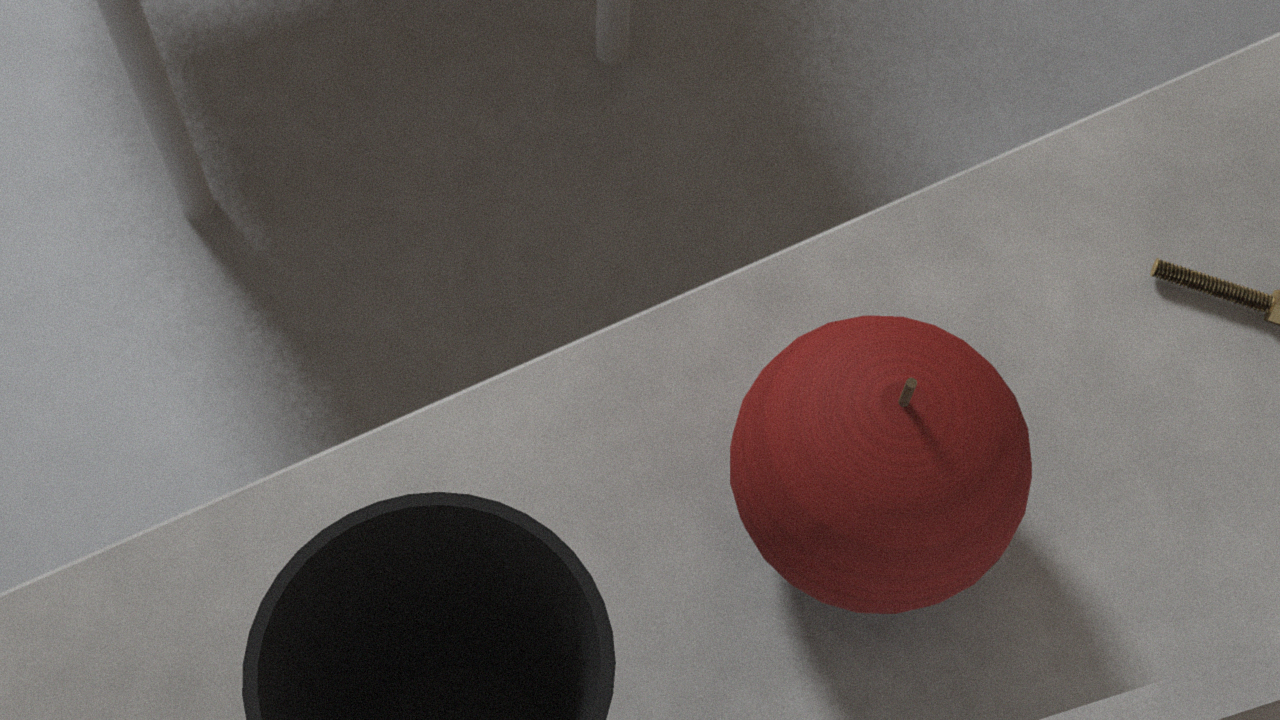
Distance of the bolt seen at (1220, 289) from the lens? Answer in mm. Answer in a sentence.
Seen from the camera, the bolt seen at (1220, 289) lies at a depth of 456 millimetres.
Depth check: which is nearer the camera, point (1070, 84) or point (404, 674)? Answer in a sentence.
Between point (1070, 84) and point (404, 674), the one closer to the camera is point (404, 674).
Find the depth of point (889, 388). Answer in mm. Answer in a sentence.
The picture puts point (889, 388) at a depth of 366 millimetres.
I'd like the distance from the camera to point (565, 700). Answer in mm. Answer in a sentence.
The camera is separated from point (565, 700) by 364 millimetres.
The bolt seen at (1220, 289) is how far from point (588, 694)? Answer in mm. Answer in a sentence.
As the crow flies, point (588, 694) to the bolt seen at (1220, 289) is 237 millimetres.
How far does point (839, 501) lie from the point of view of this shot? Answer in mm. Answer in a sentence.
The picture puts point (839, 501) at a depth of 361 millimetres.
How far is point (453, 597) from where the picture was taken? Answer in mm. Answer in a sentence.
In camera coordinates, point (453, 597) has a depth of 367 millimetres.
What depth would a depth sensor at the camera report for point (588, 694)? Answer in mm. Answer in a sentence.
Along the camera's viewing axis, point (588, 694) is 331 millimetres out.
